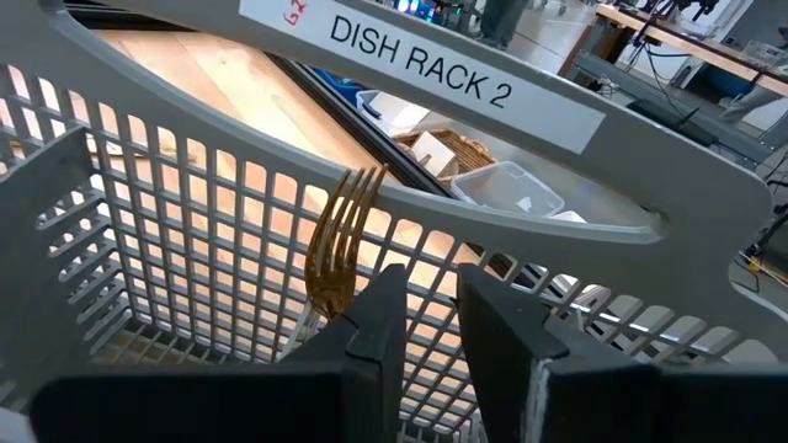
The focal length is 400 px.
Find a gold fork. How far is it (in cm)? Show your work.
Position in the image: (333, 251)
Opposite edges: (316, 231), (359, 242)
Size in pixels = √((359 − 316)² + (242 − 231)²) = 44 px
Real size ≈ 1.5 cm
Depth = focal length × real size ÷ size in pixels = 400 × 1.5 ÷ 44 = 13.6 cm
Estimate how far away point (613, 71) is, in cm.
257.2
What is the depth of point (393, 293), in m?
0.09
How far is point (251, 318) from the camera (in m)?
0.19
